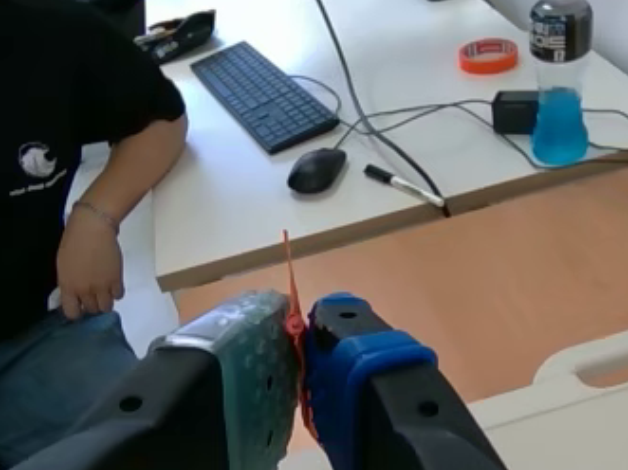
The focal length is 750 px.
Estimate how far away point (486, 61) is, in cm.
113.6
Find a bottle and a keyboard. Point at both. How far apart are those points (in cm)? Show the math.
Bottle: pixel (562, 16), depth ≈ 79.9 cm
Keyboard: pixel (268, 101), depth ≈ 114.3 cm
Offset across the image ≈ 36.6 cm
Depth offset = 114.3 - 79.9 = 34.4 cm
Distance = sqrt(offset across the image^2 + depth offset^2) = sqrt(36.6^2 + 34.4^2) = 50.2 cm
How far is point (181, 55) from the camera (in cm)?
137.4
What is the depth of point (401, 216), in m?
0.897
